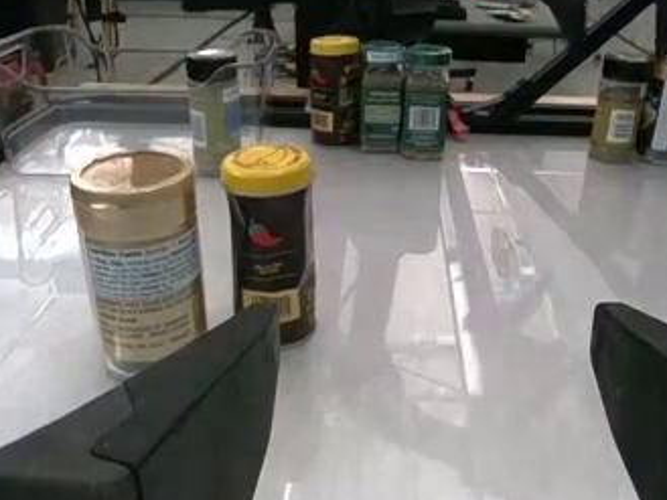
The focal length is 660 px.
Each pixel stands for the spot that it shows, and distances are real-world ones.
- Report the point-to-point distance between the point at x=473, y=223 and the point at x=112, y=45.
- 783 mm
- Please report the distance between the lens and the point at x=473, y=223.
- 530 mm
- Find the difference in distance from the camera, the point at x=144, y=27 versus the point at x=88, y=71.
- 188 mm
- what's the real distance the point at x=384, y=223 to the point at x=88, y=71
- 622 mm
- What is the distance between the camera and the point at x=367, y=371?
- 369 mm
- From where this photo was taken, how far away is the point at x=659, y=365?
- 83 mm
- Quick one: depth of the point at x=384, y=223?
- 530 mm
